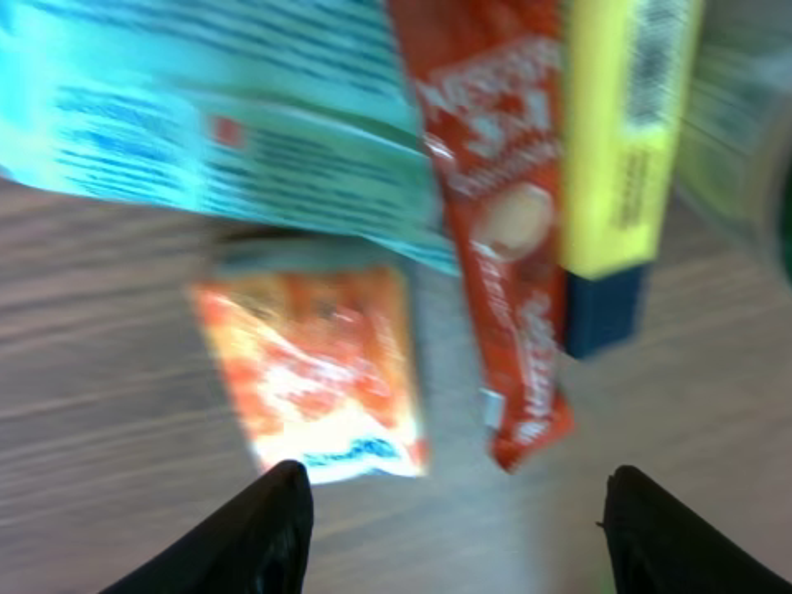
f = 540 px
Tell me how to nudge the arm so it's aiming right at the packet located at <301, 302>. Measure in cm. Digits only. Count left and up as positive.
(4.0, 1.5)
What distance is the packet located at <301, 302> from the camera at (cm)? Digits only.
13.1
